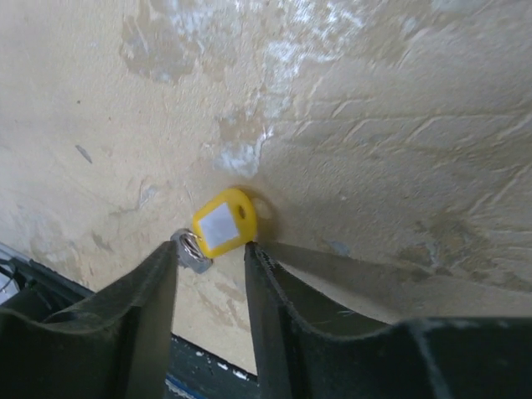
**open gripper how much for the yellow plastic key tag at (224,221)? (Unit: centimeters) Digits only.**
2

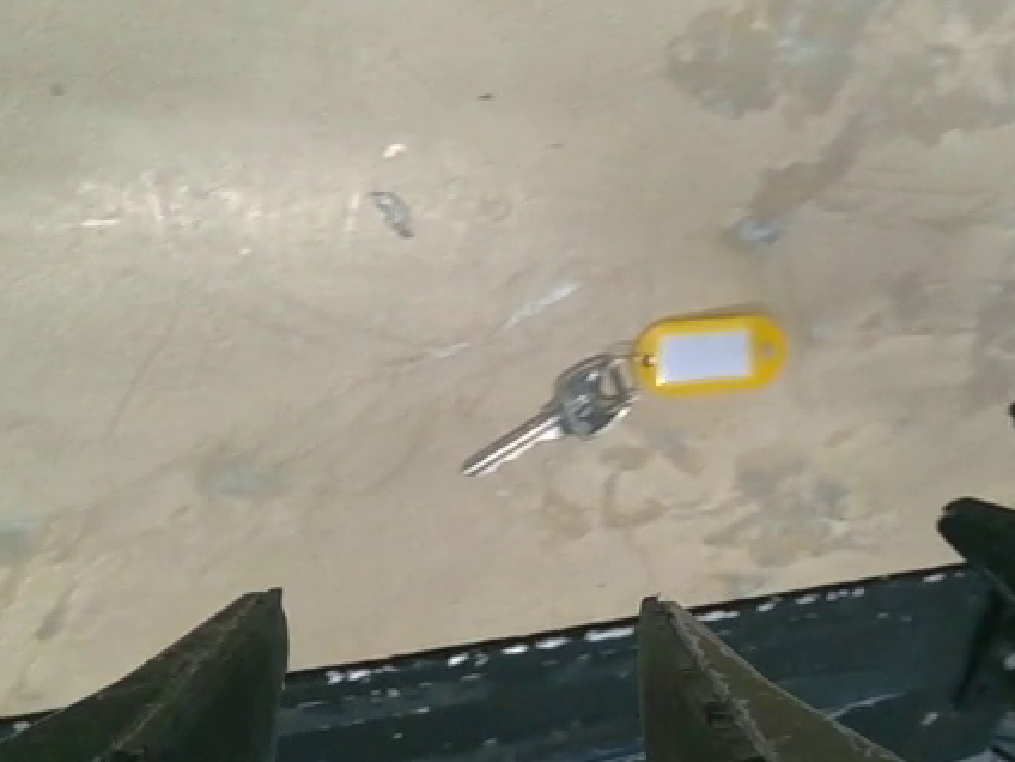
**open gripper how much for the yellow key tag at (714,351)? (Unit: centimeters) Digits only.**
2

